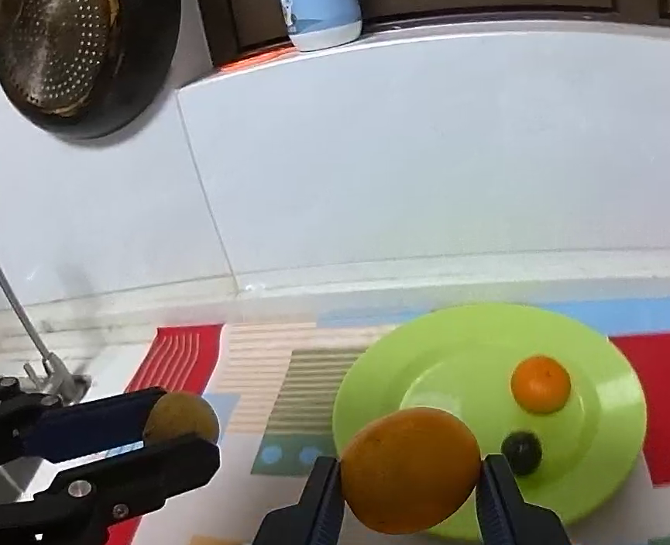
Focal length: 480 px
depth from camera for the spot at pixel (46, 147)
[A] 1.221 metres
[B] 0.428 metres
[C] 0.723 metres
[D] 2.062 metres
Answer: [B] 0.428 metres
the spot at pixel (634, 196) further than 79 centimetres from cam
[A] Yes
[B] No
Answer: [B] No
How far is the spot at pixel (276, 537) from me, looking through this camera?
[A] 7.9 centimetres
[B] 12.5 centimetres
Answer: [A] 7.9 centimetres
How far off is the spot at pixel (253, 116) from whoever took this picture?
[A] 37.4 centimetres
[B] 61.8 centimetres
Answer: [A] 37.4 centimetres
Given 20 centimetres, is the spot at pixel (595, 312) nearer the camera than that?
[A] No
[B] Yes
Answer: [A] No
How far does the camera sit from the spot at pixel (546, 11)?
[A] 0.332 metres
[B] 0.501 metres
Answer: [A] 0.332 metres
